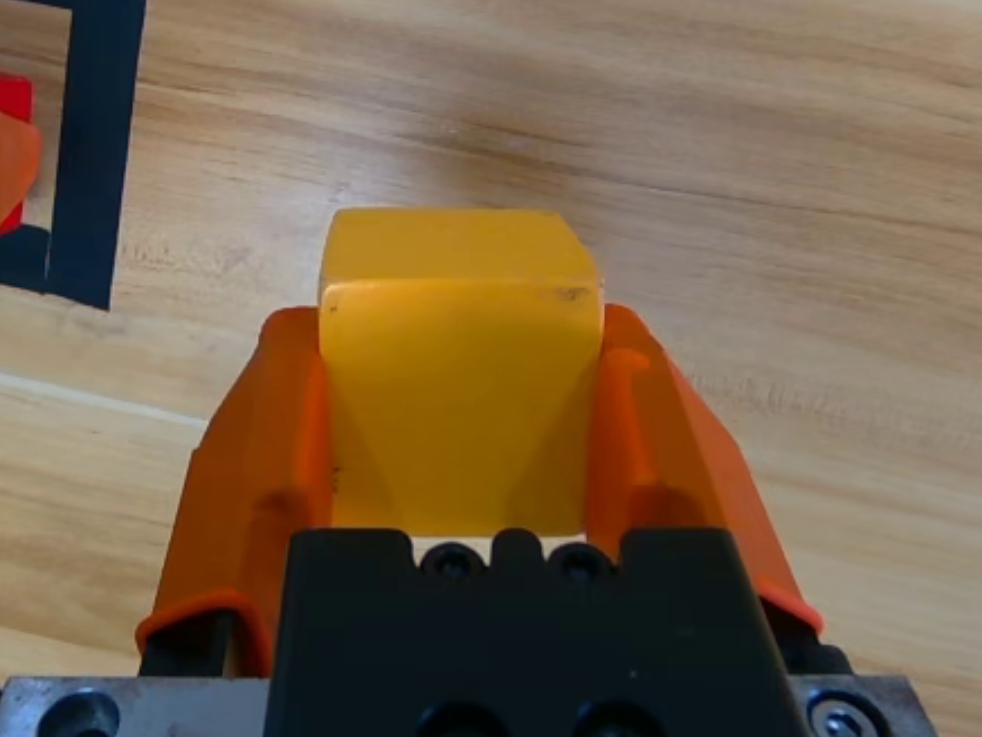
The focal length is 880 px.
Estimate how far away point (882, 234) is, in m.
0.23
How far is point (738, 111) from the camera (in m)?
0.23
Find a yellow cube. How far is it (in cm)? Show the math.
Pixel: (464, 315)
Opposite edges: (326, 371), (594, 371)
Size in pixels = 594 - 326 = 268 px
True size ≈ 3.9 cm
Depth = focal length × true size / size in pixels = 880 × 3.9 / 268 = 12.8 cm
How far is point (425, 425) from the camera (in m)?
0.13
